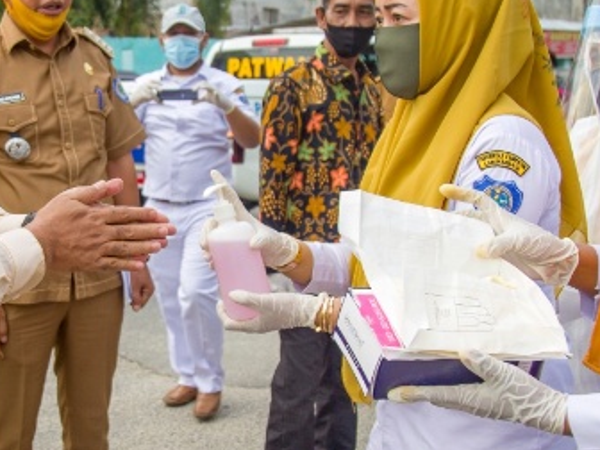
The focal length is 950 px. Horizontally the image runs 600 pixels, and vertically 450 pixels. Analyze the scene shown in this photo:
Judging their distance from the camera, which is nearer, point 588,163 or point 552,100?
point 552,100

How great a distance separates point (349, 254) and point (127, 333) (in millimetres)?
3942

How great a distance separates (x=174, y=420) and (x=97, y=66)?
199cm

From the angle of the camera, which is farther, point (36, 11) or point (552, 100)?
point (36, 11)

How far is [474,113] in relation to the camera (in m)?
2.05

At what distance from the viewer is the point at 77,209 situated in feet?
6.20

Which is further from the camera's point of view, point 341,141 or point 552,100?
point 341,141

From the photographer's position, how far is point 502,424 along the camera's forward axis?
6.52ft

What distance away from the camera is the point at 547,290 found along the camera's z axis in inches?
77.5

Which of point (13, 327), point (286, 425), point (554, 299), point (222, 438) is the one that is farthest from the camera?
point (222, 438)

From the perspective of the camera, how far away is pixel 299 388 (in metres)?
3.69

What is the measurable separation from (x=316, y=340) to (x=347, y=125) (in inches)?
35.0

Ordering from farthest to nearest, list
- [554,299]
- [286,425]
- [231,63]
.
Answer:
[231,63], [286,425], [554,299]

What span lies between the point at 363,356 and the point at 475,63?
0.81 metres

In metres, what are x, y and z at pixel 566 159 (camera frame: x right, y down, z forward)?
(0.59, -0.15, 2.16)

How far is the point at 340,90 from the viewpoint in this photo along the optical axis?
12.9 feet

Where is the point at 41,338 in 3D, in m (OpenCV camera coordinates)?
(-0.83, 0.37, 3.01)

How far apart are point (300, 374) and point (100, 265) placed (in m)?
1.86

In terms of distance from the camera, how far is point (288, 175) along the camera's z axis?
12.9 feet

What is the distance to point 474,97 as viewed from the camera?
2073 mm

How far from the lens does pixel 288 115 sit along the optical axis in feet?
12.8

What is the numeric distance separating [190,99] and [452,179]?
3.48 meters

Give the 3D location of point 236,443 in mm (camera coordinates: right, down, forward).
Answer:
(-295, 1004, 4377)
